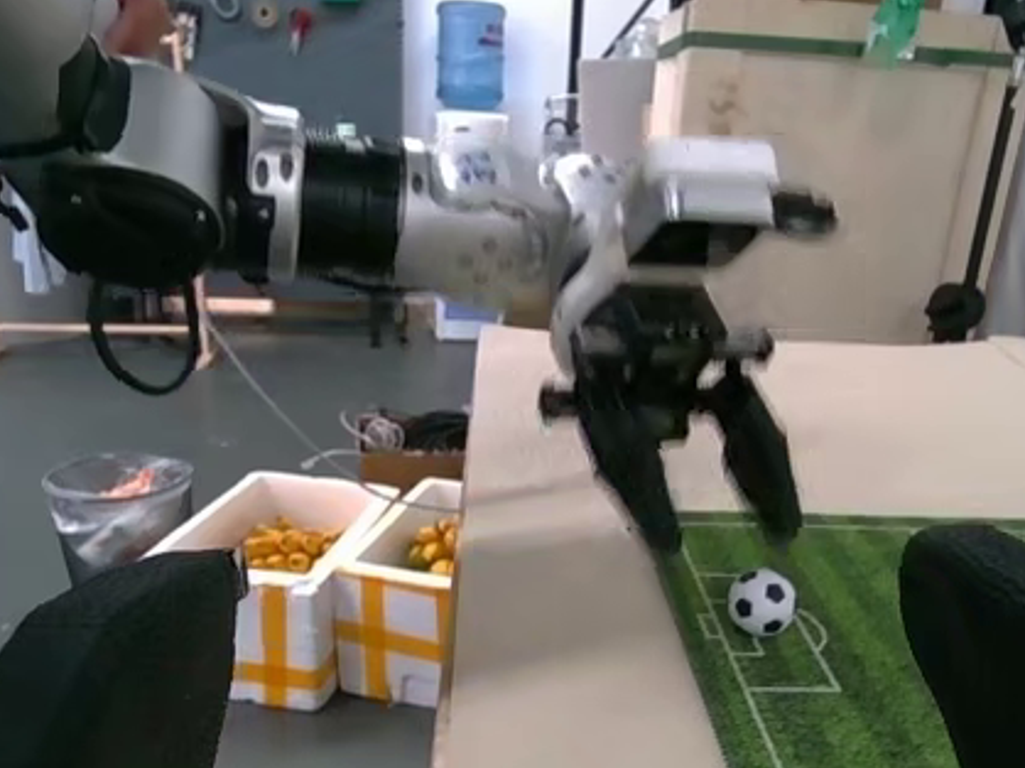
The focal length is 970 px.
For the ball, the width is 2 cm.
